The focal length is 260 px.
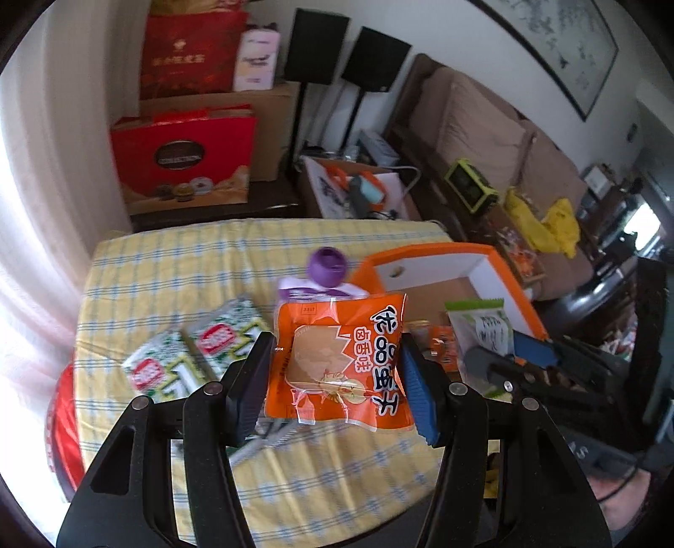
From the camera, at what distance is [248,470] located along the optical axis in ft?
0.566

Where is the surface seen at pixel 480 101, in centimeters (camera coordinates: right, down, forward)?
(56.0, -65.6, 73.0)

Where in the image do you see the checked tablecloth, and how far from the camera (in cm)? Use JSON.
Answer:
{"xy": [177, 270], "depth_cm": 27.1}

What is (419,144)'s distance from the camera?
844 millimetres

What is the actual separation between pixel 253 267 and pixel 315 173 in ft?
1.461

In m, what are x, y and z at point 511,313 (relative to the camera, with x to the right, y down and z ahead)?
(0.271, 0.064, 0.329)

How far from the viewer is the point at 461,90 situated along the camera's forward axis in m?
0.704

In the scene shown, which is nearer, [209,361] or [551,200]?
[209,361]

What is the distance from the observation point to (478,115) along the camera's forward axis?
751 mm

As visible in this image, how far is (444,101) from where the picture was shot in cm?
76.3

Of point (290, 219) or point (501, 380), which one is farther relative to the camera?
point (290, 219)

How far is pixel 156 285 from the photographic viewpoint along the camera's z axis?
25.3 cm

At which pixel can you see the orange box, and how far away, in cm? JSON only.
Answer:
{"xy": [426, 255], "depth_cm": 31.7}

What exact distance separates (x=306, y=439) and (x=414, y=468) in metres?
0.120

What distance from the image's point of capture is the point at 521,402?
61 mm

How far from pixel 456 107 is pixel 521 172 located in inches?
26.00

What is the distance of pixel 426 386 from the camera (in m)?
0.077

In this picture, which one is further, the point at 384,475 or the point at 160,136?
the point at 160,136

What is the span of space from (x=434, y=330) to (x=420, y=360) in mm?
237

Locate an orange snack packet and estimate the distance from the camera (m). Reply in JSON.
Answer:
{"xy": [341, 363], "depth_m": 0.106}
